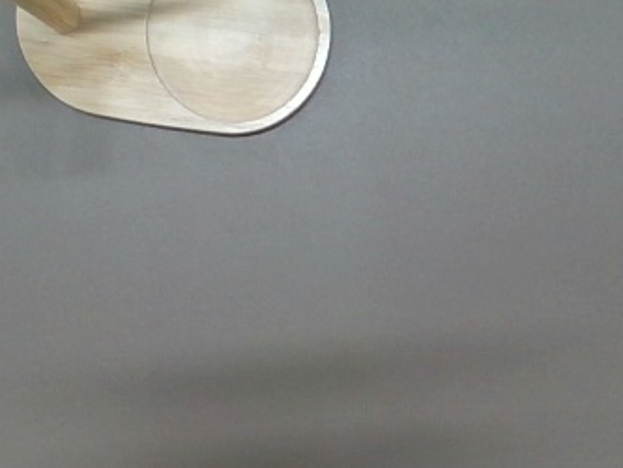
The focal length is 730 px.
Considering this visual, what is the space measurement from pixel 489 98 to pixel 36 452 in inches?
16.88

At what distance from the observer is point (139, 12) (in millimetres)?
522

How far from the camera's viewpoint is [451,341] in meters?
0.54

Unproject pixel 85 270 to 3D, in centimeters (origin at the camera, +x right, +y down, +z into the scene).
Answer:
(-16.8, 2.7, 53.4)

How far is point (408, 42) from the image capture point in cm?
52.9

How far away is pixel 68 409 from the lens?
0.54m

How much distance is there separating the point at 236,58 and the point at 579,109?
245mm

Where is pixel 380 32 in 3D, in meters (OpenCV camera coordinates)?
(0.048, -0.140, 0.529)

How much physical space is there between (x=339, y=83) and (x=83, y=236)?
0.22 m

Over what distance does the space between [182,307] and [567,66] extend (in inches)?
12.83

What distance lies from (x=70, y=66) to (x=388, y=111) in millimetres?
227

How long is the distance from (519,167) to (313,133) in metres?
0.15

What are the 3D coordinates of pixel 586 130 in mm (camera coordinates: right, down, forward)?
(196, -73, 531)

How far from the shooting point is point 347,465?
1.774 feet

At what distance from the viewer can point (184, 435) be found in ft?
1.77

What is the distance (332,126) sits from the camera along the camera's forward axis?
1.742ft

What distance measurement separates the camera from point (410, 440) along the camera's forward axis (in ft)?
1.77

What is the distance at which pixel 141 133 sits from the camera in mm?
531
